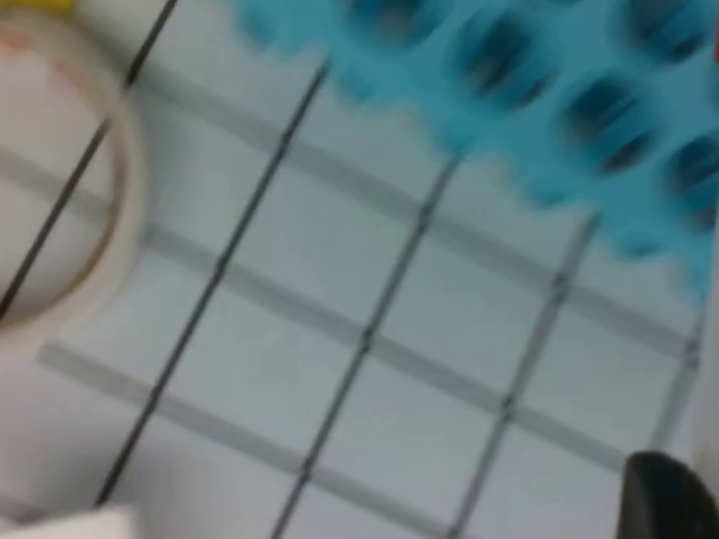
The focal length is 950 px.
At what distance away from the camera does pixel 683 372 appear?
30.3 cm

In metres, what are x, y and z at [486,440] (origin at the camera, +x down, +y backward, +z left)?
(0.053, -0.294, -0.039)

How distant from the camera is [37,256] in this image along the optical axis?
282 millimetres

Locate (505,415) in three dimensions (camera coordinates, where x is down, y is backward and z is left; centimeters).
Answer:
(4.5, -29.5, -4.5)

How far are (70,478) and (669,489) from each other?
0.215 metres

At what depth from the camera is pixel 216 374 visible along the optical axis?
285mm

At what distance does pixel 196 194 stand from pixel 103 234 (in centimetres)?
2.9

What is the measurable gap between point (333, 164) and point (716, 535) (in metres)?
0.214

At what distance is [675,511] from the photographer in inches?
3.70

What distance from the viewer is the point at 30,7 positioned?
290 millimetres

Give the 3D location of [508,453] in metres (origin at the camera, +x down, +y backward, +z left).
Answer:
(0.057, -0.294, -0.046)

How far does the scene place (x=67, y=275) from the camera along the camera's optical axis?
0.926 feet

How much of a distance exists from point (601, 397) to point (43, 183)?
18.2 centimetres

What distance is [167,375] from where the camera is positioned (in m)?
0.284

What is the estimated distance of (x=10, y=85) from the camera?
28.5cm

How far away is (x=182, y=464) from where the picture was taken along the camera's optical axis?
0.282 m

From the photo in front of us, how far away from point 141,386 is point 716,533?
0.702ft

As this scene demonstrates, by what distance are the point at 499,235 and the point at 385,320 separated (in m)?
0.045
